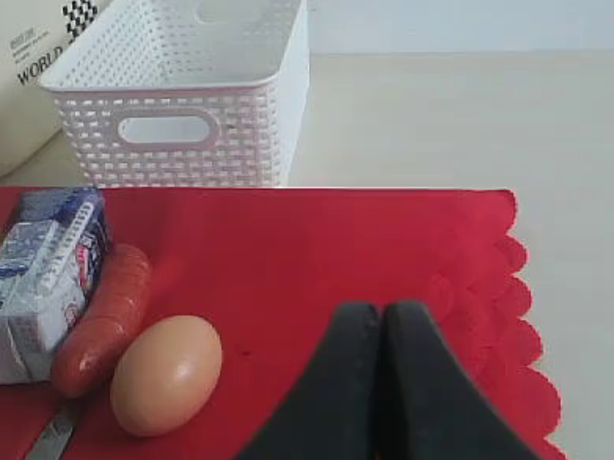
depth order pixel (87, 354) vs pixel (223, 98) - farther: pixel (223, 98)
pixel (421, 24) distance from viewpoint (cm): 66.1
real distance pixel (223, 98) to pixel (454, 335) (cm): 18.8
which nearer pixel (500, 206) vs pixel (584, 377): pixel (584, 377)
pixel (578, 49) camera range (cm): 64.9
